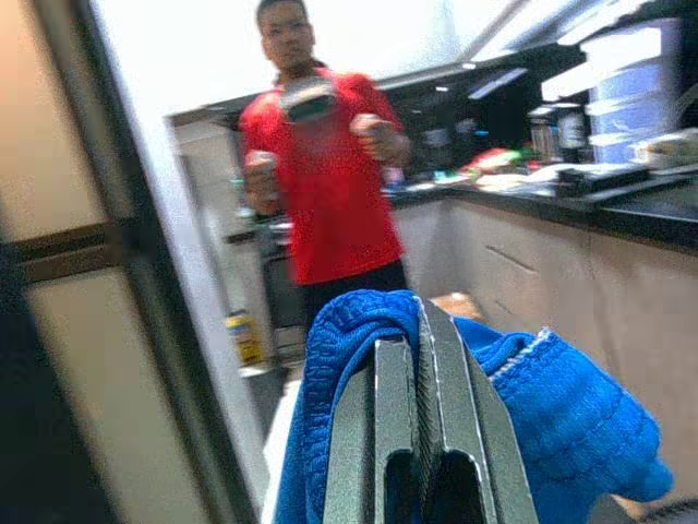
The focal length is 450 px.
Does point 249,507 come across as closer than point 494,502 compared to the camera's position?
No

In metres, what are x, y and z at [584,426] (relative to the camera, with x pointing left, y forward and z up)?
(-0.047, 0.090, -0.033)

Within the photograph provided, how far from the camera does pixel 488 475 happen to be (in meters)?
0.063

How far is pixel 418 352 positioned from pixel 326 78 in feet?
3.899

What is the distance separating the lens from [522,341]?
104mm

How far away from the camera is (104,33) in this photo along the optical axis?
2.862 ft

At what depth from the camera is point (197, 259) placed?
43.98 inches

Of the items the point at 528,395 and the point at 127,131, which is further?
the point at 127,131

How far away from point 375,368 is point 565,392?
0.140 ft

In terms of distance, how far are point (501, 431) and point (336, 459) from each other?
0.085ft

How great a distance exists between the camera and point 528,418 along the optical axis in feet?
0.299

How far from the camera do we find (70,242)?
2.710 ft

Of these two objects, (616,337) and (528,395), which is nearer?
(528,395)

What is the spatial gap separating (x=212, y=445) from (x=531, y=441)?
1.047 m

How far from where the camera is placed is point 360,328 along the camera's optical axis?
95mm

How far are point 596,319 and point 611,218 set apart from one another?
0.250m

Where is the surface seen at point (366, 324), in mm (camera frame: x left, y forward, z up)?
(-3, 95, -13)

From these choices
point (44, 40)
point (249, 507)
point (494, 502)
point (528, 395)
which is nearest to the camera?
point (494, 502)

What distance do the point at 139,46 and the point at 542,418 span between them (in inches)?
47.76

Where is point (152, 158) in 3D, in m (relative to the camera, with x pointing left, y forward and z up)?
(0.435, 0.971, 0.226)

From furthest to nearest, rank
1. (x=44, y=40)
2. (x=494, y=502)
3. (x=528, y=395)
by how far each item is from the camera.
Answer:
(x=44, y=40) → (x=528, y=395) → (x=494, y=502)

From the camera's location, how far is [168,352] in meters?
0.919

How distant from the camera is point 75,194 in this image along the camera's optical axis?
2.676ft
